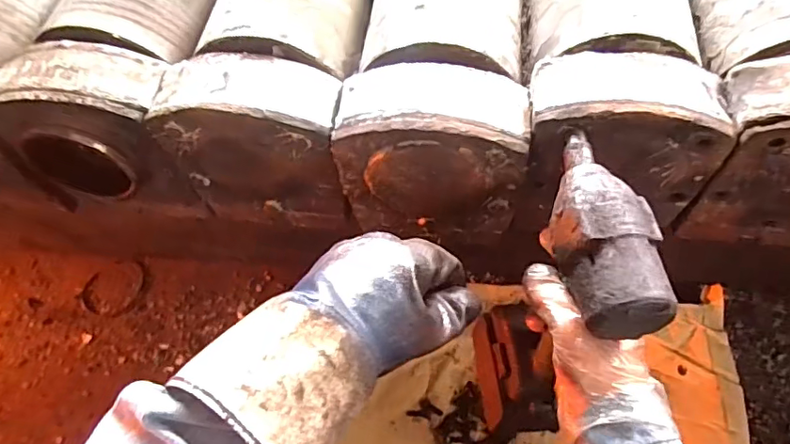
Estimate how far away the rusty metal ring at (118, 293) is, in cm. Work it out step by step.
Edge pixels: (80, 291), (148, 291)
Physical size ≈ 10.9 cm
Size in the image = 148 - 80 = 68 px
Focal length ≈ 540 px
Distance = focal length · physical size / size in the image = 540 · 10.9 / 68 = 86.6 cm
